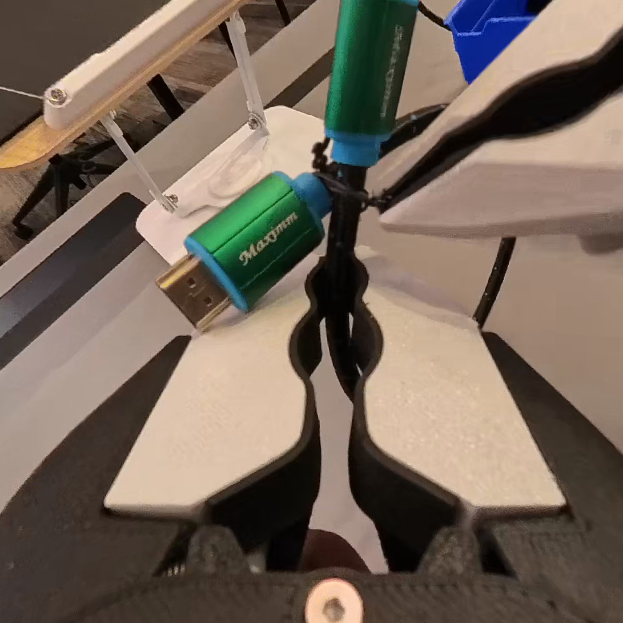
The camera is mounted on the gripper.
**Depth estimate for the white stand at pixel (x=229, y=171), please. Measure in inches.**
Approx. 19.6 inches.

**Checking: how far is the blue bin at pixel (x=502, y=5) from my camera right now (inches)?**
Approx. 14.6 inches.

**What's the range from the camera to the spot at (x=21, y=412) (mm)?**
Approx. 430 millimetres.

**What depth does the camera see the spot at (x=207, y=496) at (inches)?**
Approx. 2.6 inches.

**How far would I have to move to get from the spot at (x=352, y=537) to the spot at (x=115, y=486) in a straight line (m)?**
Approx. 0.223 metres.

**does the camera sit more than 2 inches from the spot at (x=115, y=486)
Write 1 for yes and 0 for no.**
1

